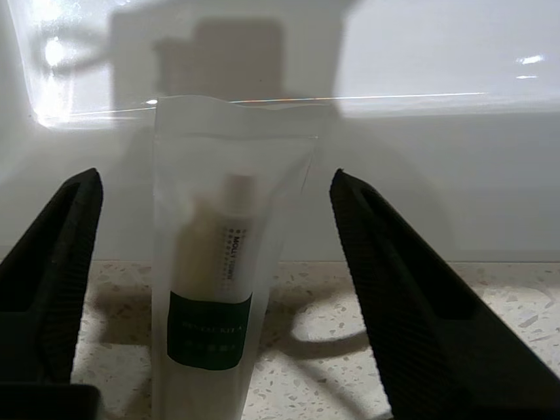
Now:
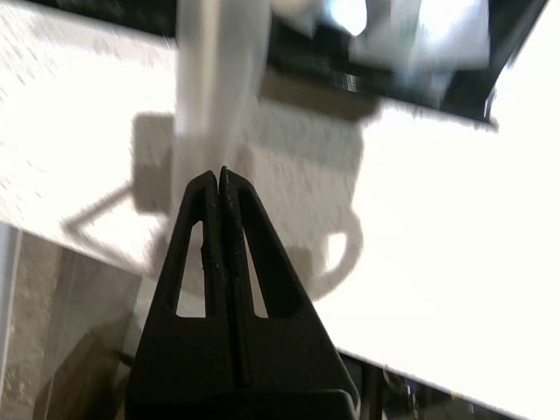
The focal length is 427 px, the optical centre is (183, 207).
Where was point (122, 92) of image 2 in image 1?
out of view
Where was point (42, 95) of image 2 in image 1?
out of view
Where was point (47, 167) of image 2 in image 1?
out of view
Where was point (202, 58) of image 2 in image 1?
out of view
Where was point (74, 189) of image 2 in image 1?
out of view
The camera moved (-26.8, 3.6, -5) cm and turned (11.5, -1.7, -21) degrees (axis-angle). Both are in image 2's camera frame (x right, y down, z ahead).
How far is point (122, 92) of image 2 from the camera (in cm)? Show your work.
In image 1: out of view, so can't triangulate
Depth ≈ 23.4 cm
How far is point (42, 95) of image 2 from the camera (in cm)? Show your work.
In image 1: out of view, so can't triangulate
Depth ≈ 24.6 cm
